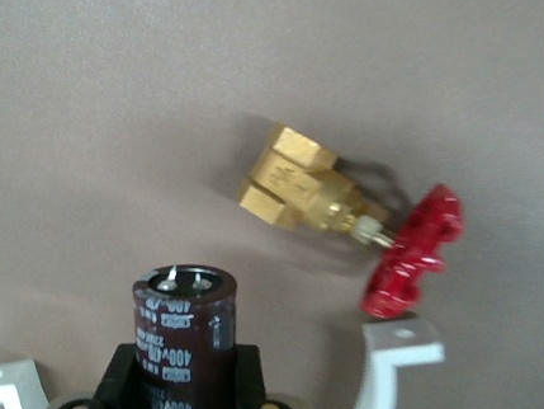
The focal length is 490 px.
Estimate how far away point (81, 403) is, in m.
0.120
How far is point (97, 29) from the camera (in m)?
0.196
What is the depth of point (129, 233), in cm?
21.1
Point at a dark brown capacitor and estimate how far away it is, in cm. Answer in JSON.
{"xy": [184, 353], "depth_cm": 13.4}
